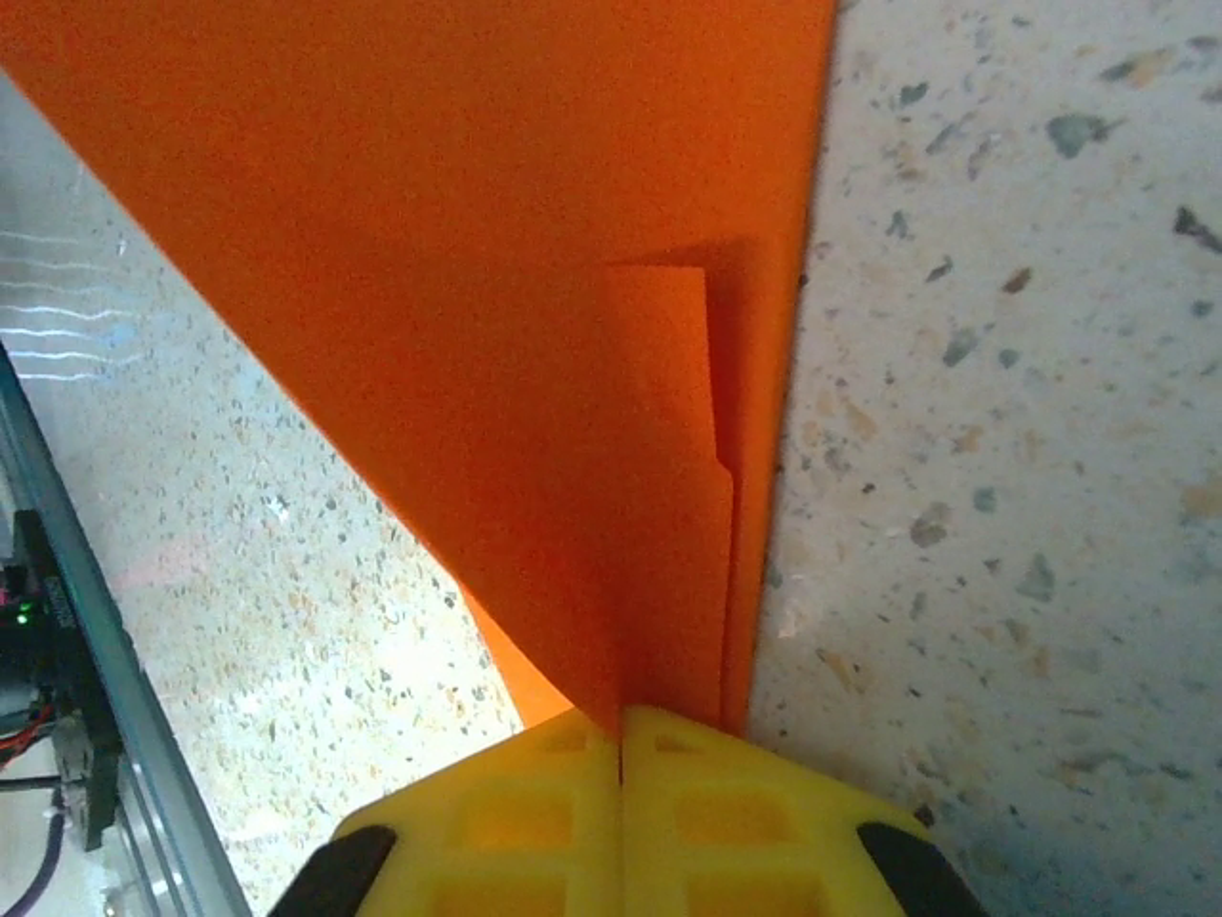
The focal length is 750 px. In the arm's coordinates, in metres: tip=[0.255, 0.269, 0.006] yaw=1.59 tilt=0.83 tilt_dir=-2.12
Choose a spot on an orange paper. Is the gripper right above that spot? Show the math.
Orange paper: at (503, 230)
Spot straight below the gripper: (646, 734)
Error right in the image ~ -0.017 m
Error up in the image ~ 0.065 m
Image right, in the arm's axes = (cos(yaw), sin(yaw)) = (cos(1.59), sin(1.59)) = (-0.019, 1.000)
Image up, in the arm's axes = (-sin(yaw), cos(yaw)) = (-1.000, -0.019)
Move = error right * image right + error up * image up = -0.017 * (-0.019, 1.000) + 0.065 * (-1.000, -0.019) = (-0.065, -0.018) m
Goal = tip + move = (0.255, 0.269) + (-0.065, -0.018) = (0.190, 0.251) m
Length of the move = sqrt((-0.065)**2 + (-0.018)**2) = 0.067 m
Lined up (within 0.02 m)? 0.067 >= 0.02, so no
